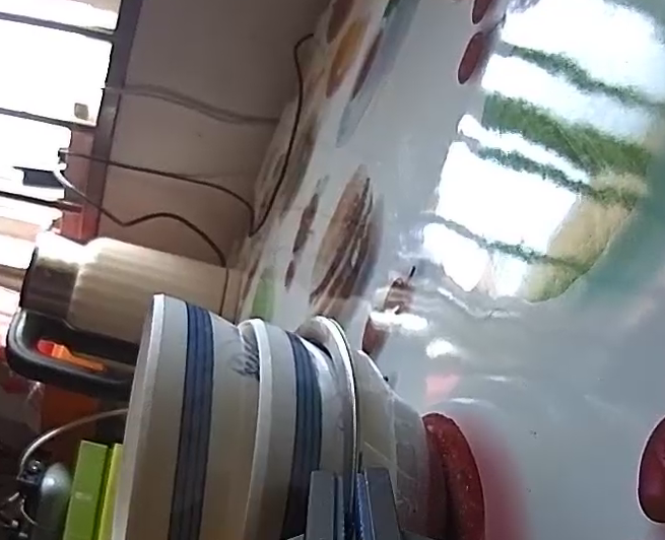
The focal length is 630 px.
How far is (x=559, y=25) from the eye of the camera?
0.164 m

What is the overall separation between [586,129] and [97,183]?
78.5cm

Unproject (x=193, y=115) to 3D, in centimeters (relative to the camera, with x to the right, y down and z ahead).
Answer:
(-17.4, -19.7, 75.9)

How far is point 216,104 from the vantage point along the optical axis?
0.747 meters

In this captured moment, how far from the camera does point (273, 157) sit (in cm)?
69.2

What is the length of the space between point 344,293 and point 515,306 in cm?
15.0

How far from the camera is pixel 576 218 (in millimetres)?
139

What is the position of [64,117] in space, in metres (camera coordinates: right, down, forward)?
(-0.361, -0.213, 0.777)

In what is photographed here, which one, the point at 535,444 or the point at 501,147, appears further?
the point at 501,147

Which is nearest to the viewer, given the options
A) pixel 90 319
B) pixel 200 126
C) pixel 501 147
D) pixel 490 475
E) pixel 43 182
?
pixel 490 475

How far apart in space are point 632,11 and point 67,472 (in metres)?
0.862

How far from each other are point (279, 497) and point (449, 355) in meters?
0.082

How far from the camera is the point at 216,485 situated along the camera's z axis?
11.6 centimetres

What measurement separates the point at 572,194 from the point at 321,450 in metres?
0.084

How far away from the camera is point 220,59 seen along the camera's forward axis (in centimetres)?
70.8

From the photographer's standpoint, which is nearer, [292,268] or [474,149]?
[474,149]

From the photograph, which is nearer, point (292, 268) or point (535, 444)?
point (535, 444)

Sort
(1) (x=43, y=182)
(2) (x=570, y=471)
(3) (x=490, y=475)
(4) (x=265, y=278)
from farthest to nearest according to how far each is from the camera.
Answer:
1. (1) (x=43, y=182)
2. (4) (x=265, y=278)
3. (3) (x=490, y=475)
4. (2) (x=570, y=471)

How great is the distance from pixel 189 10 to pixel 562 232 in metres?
0.640

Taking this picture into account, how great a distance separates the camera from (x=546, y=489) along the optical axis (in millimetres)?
123

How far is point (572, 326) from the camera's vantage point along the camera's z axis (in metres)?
0.131

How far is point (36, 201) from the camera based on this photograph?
850 mm

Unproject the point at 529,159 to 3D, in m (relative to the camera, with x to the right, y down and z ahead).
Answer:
(0.054, -0.031, 0.166)
